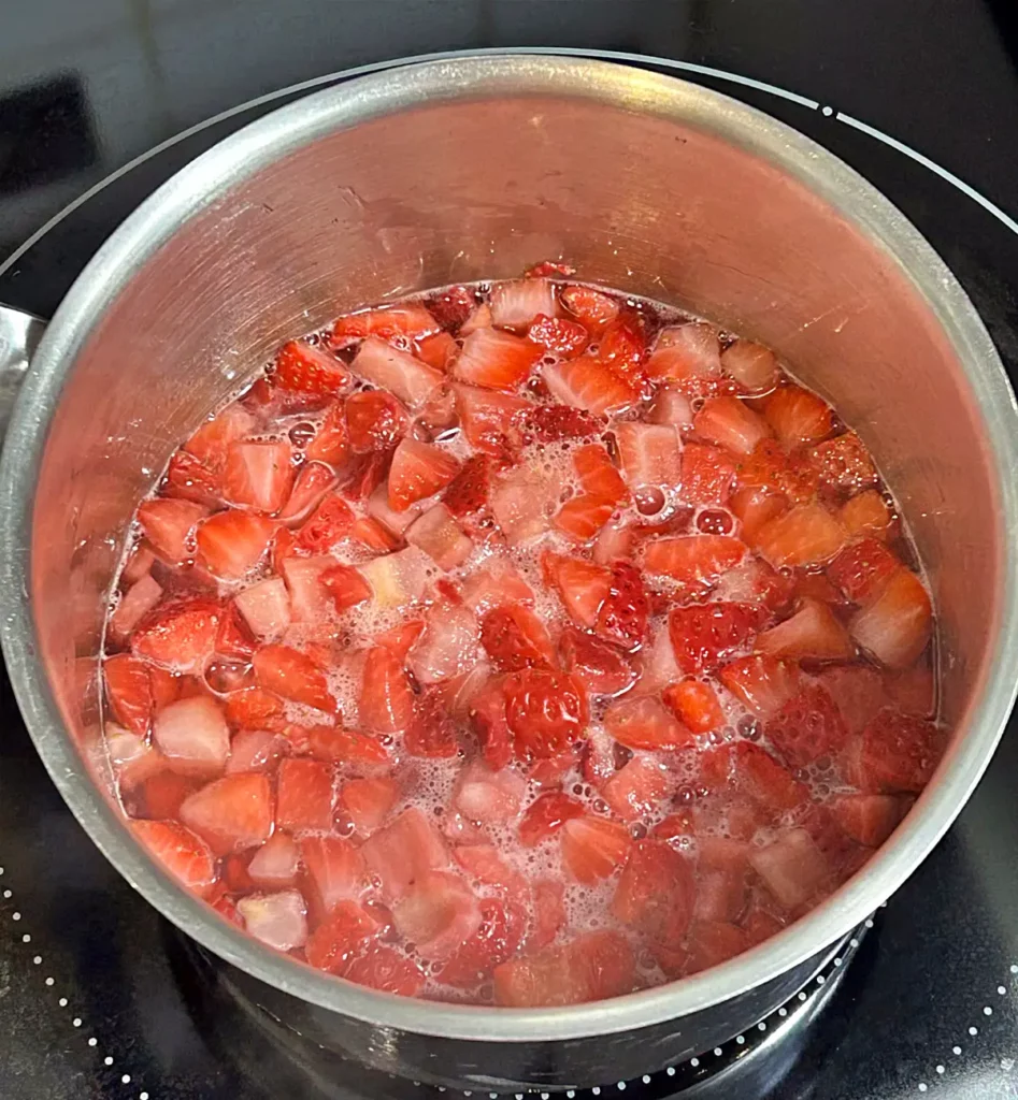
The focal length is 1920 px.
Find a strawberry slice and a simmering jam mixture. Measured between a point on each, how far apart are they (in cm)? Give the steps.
Strawberry slice: at (894, 622), depth ~ 39.2 cm
Simmering jam mixture: at (520, 647), depth ~ 39.1 cm
Offset across the image ~ 7.7 cm
Depth offset = 39.2 - 39.1 = 0.1 cm
Total distance = sqrt(offset across the image**2 + depth offset**2) = sqrt(7.7**2 + 0.1**2) = 7.7 cm
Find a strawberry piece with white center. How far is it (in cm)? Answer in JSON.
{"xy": [404, 853], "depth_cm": 36.8}
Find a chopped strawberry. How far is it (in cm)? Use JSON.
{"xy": [383, 323], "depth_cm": 43.9}
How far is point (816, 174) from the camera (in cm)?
37.2
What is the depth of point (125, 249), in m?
0.362
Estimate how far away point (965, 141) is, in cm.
43.9
